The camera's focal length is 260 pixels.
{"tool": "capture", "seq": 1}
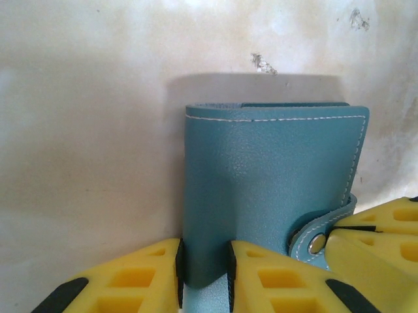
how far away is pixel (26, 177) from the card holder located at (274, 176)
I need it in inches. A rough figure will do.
3 inches.
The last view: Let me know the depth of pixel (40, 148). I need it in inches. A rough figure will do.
3 inches.
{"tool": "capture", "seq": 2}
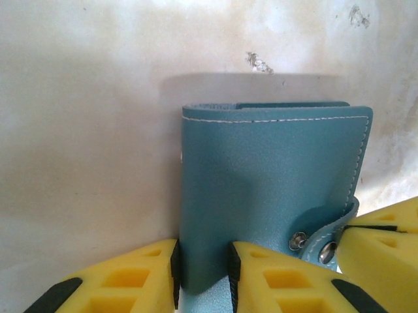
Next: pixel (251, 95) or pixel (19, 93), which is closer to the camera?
Pixel (19, 93).
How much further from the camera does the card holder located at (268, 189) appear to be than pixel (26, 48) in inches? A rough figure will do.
1 inch.
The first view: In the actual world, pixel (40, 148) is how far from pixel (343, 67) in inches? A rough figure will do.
5 inches.
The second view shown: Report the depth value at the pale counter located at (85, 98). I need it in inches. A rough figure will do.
3 inches.
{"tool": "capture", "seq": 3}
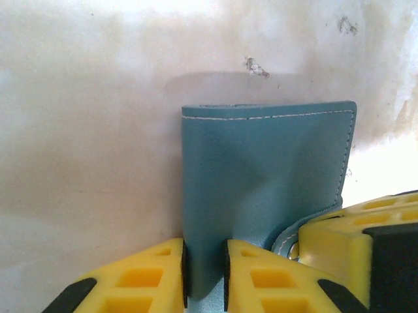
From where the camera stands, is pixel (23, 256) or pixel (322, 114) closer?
Pixel (23, 256).
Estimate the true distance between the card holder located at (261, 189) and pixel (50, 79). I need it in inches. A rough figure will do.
3 inches.
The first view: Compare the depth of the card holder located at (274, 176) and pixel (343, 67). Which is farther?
Pixel (343, 67).
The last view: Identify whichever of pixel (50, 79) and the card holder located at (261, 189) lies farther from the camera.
The card holder located at (261, 189).
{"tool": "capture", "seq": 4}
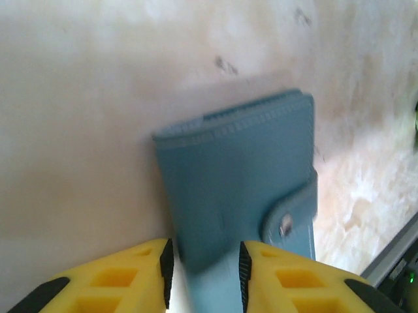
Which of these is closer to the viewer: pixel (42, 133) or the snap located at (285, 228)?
Pixel (42, 133).
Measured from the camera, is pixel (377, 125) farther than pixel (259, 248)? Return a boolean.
True
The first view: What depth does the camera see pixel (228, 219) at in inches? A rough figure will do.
3 inches.
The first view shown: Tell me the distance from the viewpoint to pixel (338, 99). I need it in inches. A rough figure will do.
5 inches.
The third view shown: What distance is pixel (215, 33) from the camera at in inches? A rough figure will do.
3 inches.
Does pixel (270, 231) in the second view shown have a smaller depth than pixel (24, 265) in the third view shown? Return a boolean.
False
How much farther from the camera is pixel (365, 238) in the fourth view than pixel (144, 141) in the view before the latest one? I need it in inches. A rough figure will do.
6 inches.
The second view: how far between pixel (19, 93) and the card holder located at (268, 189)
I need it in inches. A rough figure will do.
3 inches.
